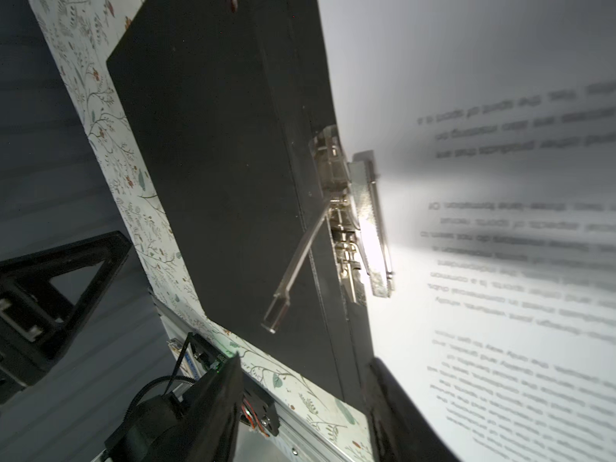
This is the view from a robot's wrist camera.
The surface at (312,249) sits 0.169 meters from the camera.
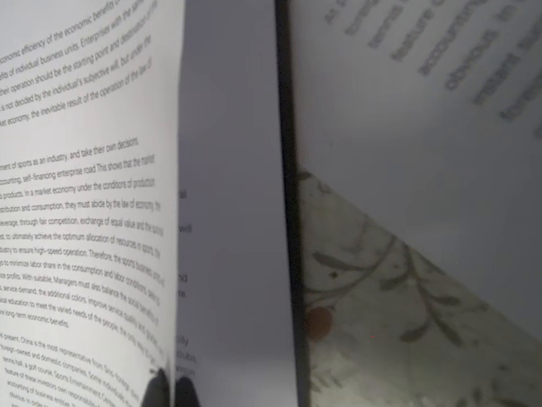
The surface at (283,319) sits 0.119 meters from the camera.
